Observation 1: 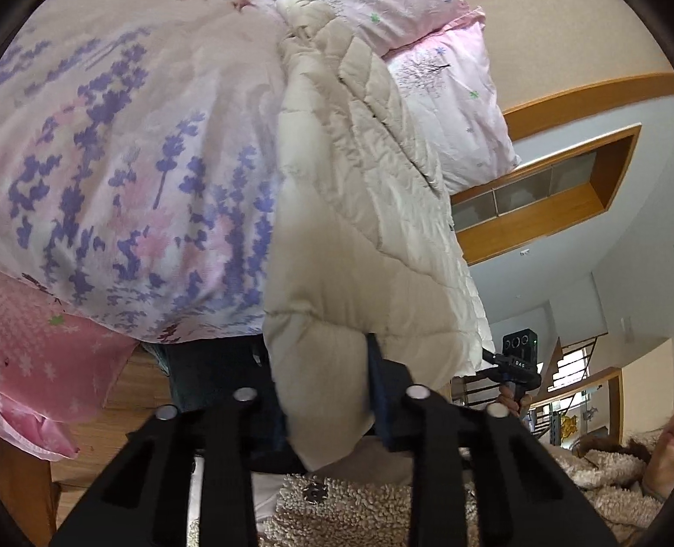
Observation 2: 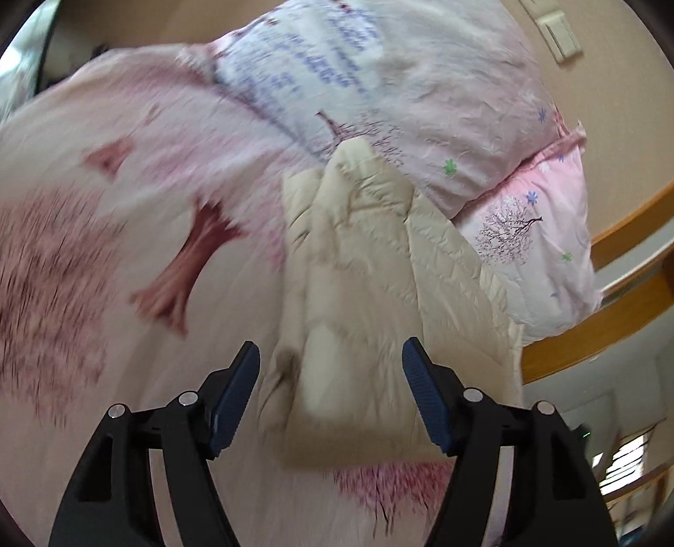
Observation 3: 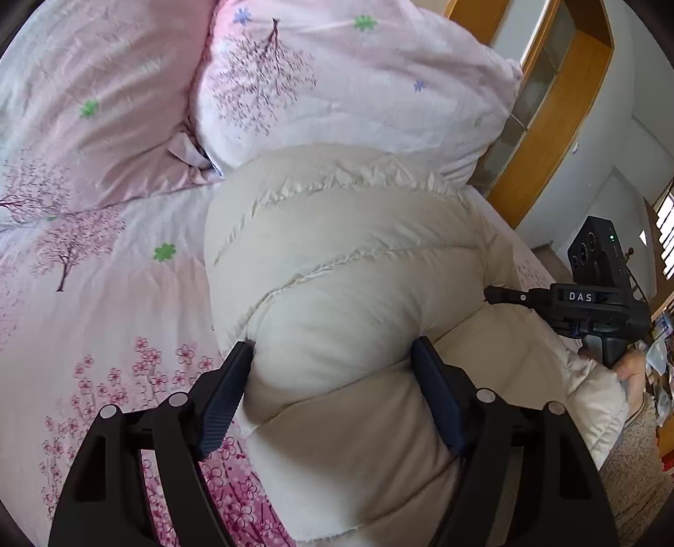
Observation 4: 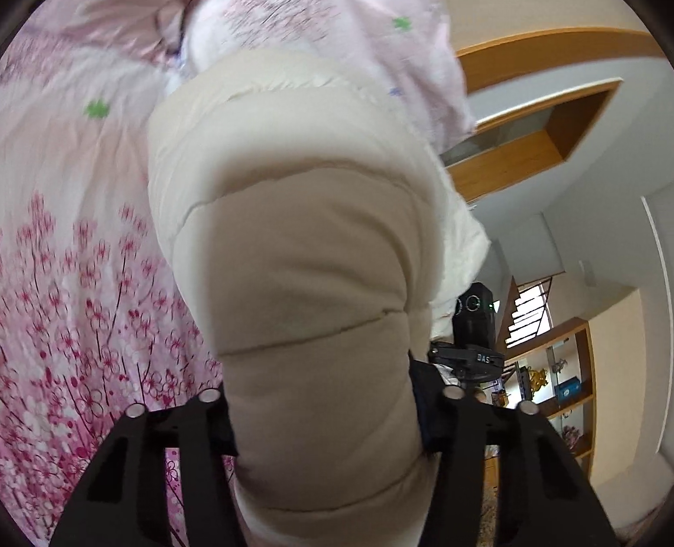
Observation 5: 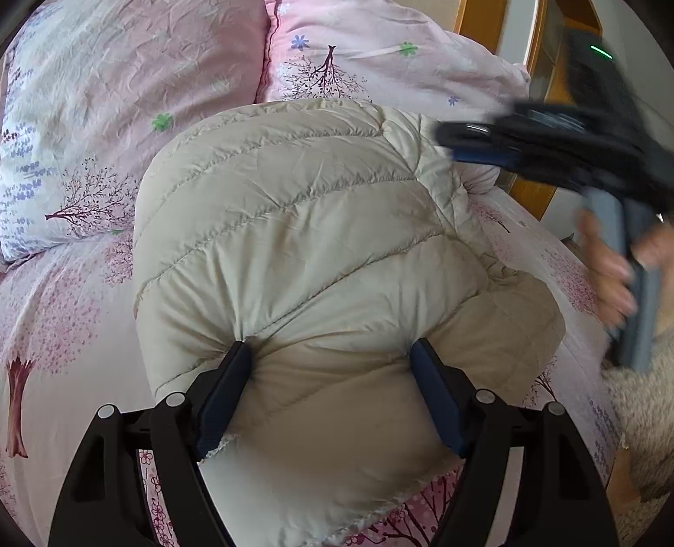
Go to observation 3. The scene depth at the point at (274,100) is 0.246 metres.
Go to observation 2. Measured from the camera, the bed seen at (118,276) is 0.104 metres away.
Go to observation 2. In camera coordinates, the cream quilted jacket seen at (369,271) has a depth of 0.177 metres.
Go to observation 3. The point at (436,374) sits 0.088 metres from the camera.
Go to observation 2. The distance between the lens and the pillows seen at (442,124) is 0.264 metres.
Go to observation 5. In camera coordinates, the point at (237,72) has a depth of 0.232 metres.
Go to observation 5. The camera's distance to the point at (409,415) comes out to 0.089 metres.
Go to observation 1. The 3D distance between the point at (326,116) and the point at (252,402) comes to 0.142 metres.
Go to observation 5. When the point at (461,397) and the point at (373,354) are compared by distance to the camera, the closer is the point at (461,397).
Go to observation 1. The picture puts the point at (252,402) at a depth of 0.075 metres.
